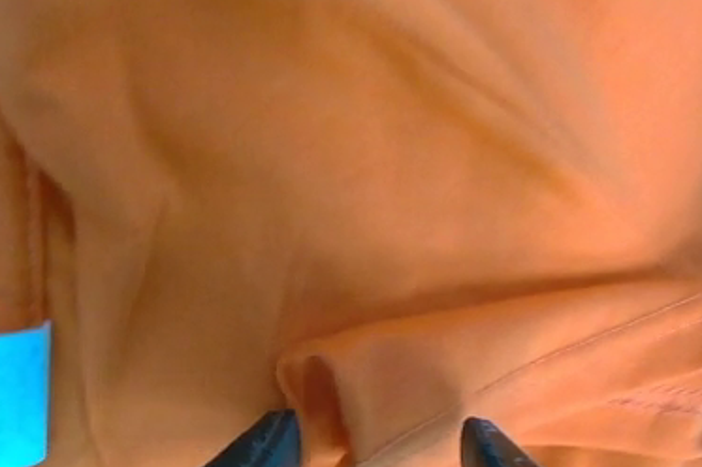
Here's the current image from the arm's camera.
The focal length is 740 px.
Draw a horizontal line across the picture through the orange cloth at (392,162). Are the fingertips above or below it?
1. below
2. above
1.
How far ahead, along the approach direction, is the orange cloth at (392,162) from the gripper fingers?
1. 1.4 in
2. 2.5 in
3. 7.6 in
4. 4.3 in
1.
